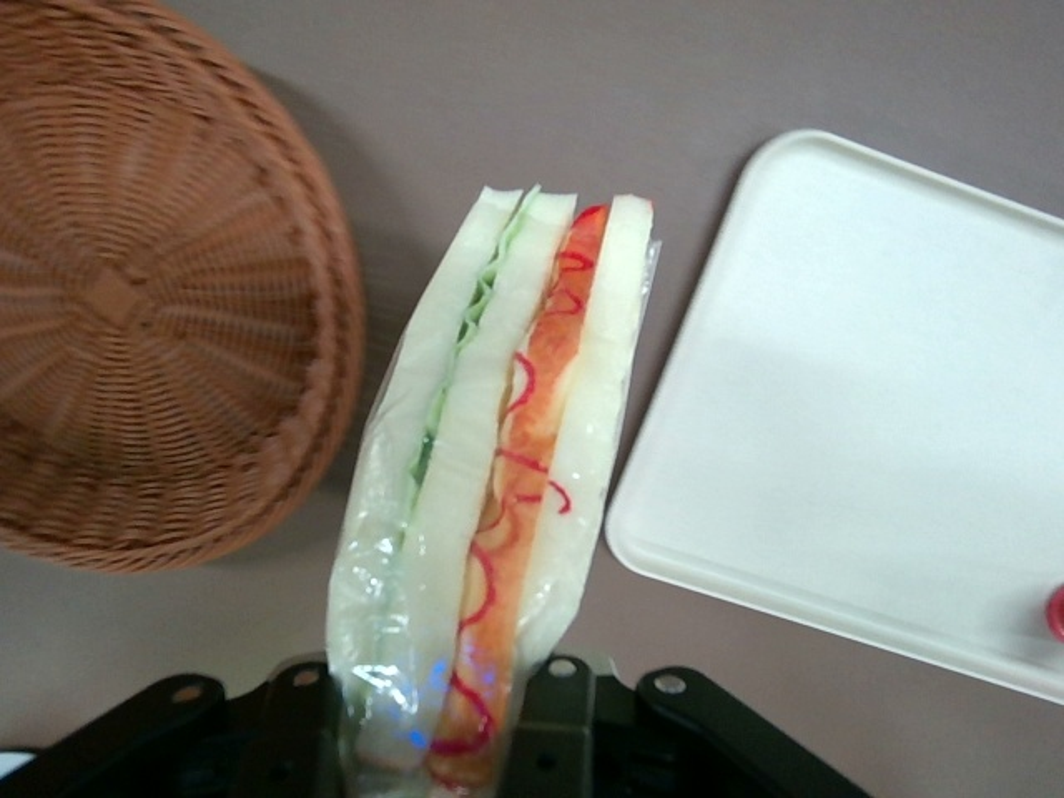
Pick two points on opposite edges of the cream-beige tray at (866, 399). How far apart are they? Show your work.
Physical size ≈ 27.4 cm
Opposite edges: (828, 631), (967, 185)
Apparent size = √((967 − 828)² + (631 − 185)²) = 467 px
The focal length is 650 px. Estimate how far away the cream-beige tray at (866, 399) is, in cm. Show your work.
Distance from the camera = focal length × physical size ÷ apparent size = 650 × 27.4 ÷ 467 = 38.1 cm
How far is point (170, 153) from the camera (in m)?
0.33
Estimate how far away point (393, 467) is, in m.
0.12
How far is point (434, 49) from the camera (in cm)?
32.9
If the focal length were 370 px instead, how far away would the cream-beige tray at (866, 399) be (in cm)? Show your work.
Distance from the camera = focal length × physical size ÷ apparent size = 370 × 27.4 ÷ 467 = 21.7 cm
